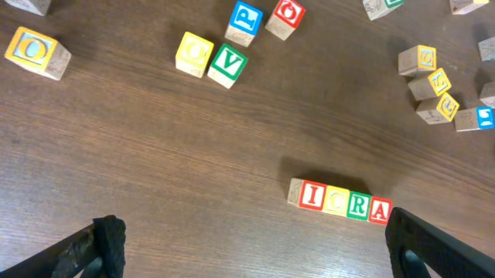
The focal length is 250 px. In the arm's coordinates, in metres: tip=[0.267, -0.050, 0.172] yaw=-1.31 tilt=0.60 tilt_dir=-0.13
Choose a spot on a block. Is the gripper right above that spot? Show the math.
Block: pixel (35, 51)
Spot straight below the gripper: (203, 185)
Gap right in the image ~ -0.149 m
Gap up in the image ~ 0.118 m
Image right, in the arm's axes = (cos(yaw), sin(yaw)) = (cos(-1.31), sin(-1.31)) = (0.258, -0.966)
Image up, in the arm's axes = (-sin(yaw), cos(yaw)) = (0.966, 0.258)
Move = gap right * image right + gap up * image up = -0.149 * (0.258, -0.966) + 0.118 * (0.966, 0.258) = (0.076, 0.174) m
New position = tip + move = (0.267, -0.050) + (0.076, 0.174) = (0.343, 0.124) m
Distance to move = sqrt(0.076**2 + 0.174**2) = 0.190 m
Lined up (within 0.02 m)? 0.190 >= 0.02, so no
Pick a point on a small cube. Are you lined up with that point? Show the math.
Small cube: pixel (437, 109)
Spot straight below the gripper: (203, 185)
Gap right in the image ~ 0.299 m
Gap up in the image ~ 0.098 m
Image right, in the arm's axes = (cos(yaw), sin(yaw)) = (cos(-1.31), sin(-1.31)) = (0.258, -0.966)
Image up, in the arm's axes = (-sin(yaw), cos(yaw)) = (0.966, 0.258)
Move = gap right * image right + gap up * image up = 0.299 * (0.258, -0.966) + 0.098 * (0.966, 0.258) = (0.172, -0.264) m
New position = tip + move = (0.267, -0.050) + (0.172, -0.264) = (0.439, -0.314) m
Distance to move = sqrt(0.172**2 + (-0.264)**2) = 0.315 m
Lined up (within 0.02 m)? 0.315 >= 0.02, so no
